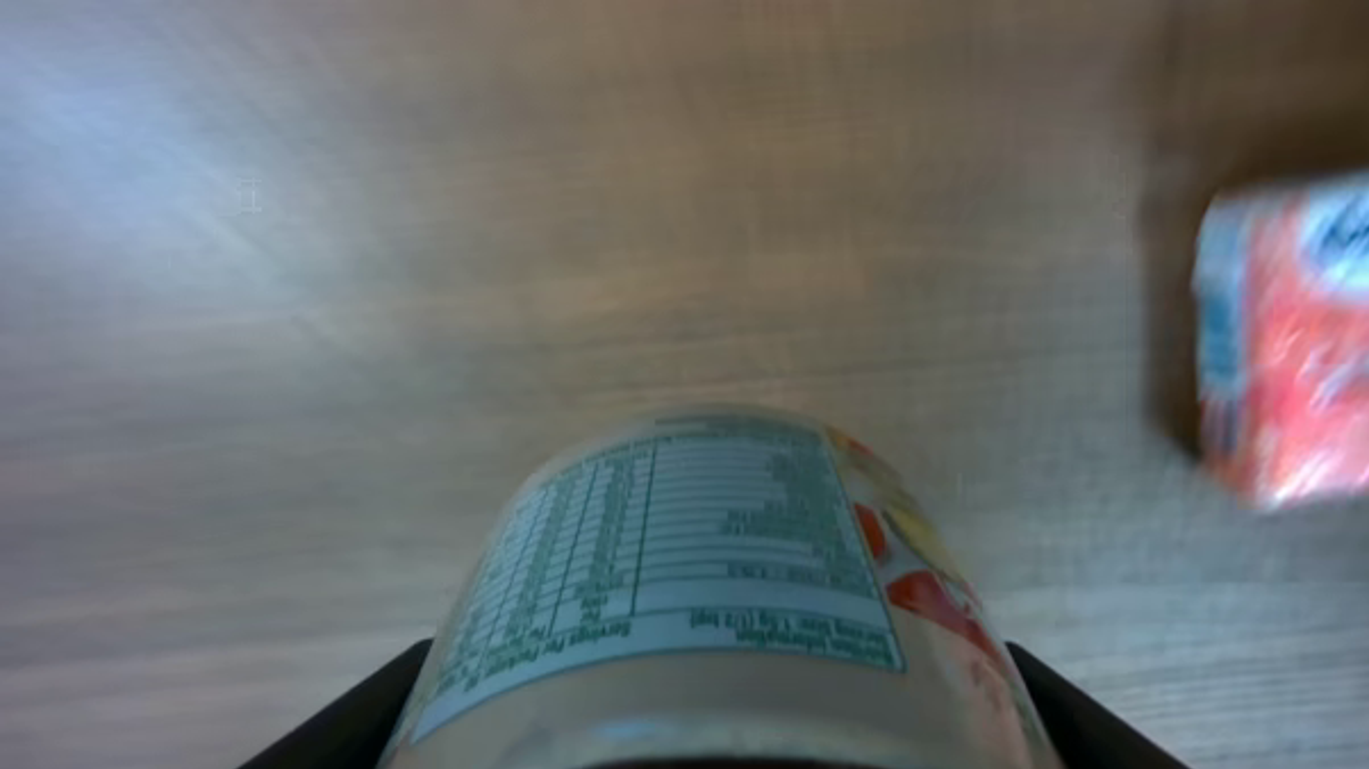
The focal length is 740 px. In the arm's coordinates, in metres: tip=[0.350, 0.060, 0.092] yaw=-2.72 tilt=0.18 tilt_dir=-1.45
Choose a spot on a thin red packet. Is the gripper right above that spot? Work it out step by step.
Thin red packet: pixel (1326, 258)
Going straight down, the gripper lands at: (701, 437)
Error right in the picture ≈ 0.134 m
Error up in the picture ≈ 0.050 m
Picture right, in the arm's axes = (cos(yaw), sin(yaw)) = (cos(-2.72), sin(-2.72)) = (-0.912, -0.409)
Picture up, in the arm's axes = (-sin(yaw), cos(yaw)) = (0.409, -0.912)
Move = error right * picture right + error up * picture up = 0.134 * (-0.912, -0.409) + 0.050 * (0.409, -0.912) = (-0.102, -0.100) m
Goal = tip + move = (0.350, 0.060) + (-0.102, -0.100) = (0.248, -0.040) m
Distance to move = sqrt((-0.102)^2 + (-0.100)^2) = 0.143 m
Lined up (within 0.02 m)? 0.143 >= 0.02, so no
